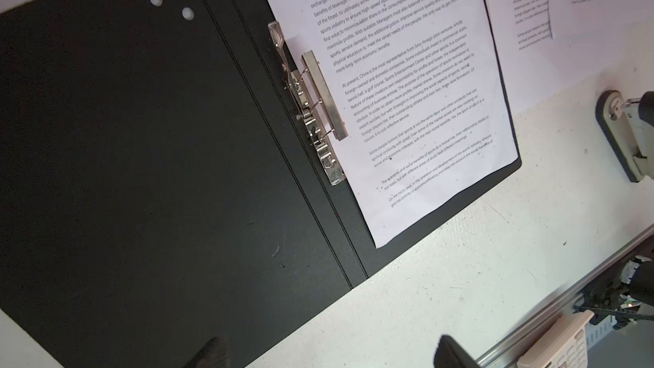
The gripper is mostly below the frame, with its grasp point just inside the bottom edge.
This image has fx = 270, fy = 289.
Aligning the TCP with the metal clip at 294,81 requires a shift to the left.
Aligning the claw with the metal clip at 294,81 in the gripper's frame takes 24 mm to the left and 73 mm up.
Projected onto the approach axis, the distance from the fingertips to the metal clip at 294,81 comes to 185 mm.
